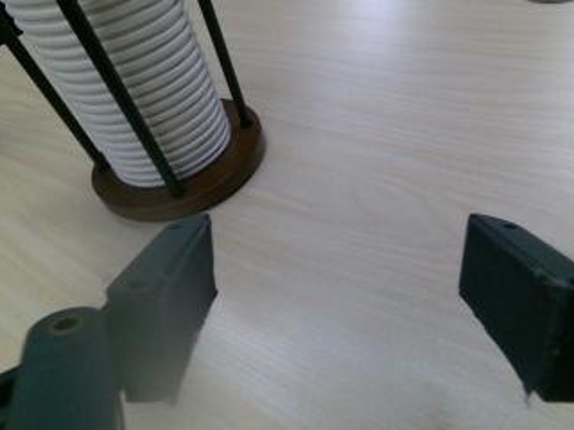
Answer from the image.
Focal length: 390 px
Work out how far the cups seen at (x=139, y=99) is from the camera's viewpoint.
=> Approximately 183mm.
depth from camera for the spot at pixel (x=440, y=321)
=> Looks like 147mm.
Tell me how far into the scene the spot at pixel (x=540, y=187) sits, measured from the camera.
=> The camera is 179mm from the spot at pixel (x=540, y=187).
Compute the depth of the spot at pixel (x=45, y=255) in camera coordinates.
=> I'd estimate 216mm.
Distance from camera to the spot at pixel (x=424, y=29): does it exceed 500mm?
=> No
